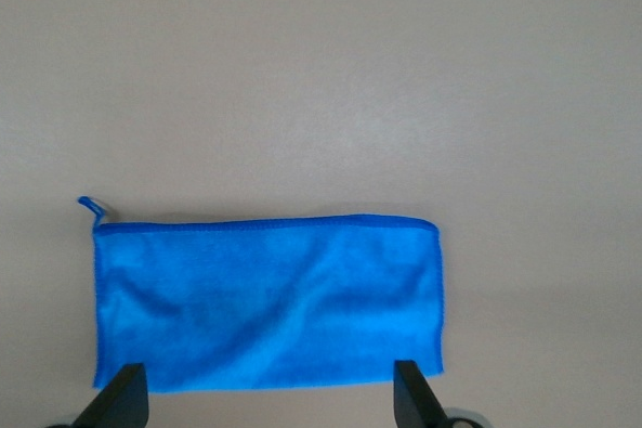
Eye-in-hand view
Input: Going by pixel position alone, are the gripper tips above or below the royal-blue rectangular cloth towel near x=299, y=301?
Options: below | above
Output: below
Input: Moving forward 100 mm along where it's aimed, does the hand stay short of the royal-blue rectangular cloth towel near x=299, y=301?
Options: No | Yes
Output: Yes
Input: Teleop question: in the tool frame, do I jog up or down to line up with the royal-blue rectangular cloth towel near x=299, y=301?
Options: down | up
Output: down
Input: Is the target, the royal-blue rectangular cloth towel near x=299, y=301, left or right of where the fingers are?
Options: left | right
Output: right
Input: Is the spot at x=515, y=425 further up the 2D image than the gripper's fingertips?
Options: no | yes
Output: no
